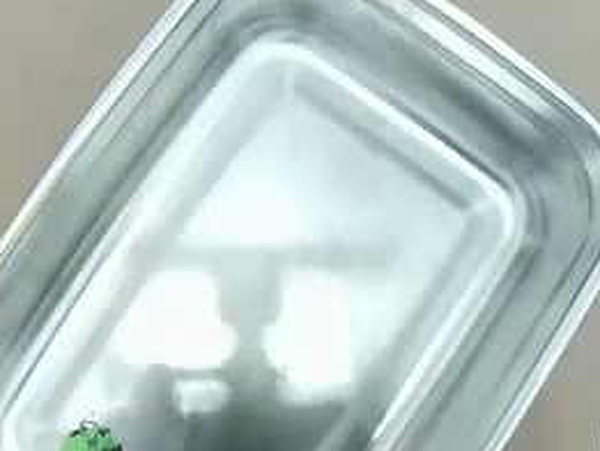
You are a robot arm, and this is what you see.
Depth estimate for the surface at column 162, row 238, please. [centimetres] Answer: 25.4 cm.
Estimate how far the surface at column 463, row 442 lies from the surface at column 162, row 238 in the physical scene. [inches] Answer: 4.3 in.
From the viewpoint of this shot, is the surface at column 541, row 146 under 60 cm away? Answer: Yep.
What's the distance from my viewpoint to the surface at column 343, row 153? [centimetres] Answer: 25.7 cm.
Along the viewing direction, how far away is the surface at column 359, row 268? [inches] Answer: 9.7 in.
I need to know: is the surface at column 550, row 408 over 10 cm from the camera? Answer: Yep.
